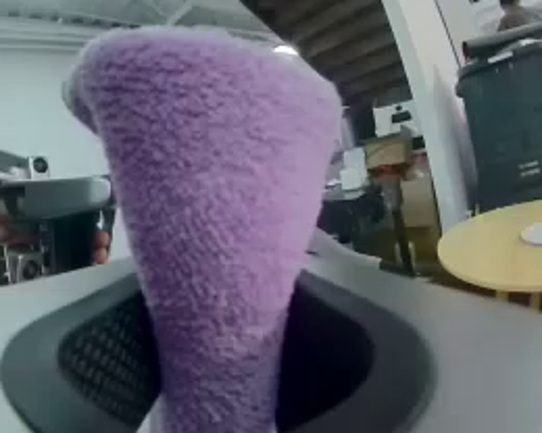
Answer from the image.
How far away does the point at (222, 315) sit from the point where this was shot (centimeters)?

8 cm

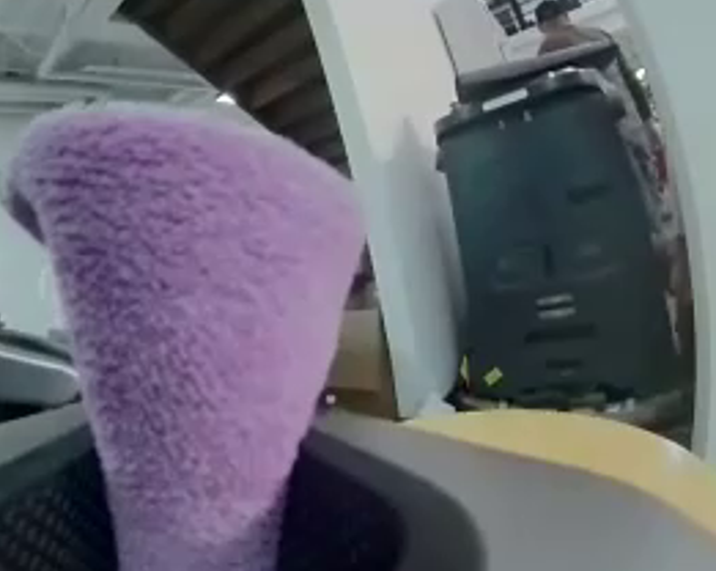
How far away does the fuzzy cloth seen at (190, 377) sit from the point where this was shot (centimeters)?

7 cm

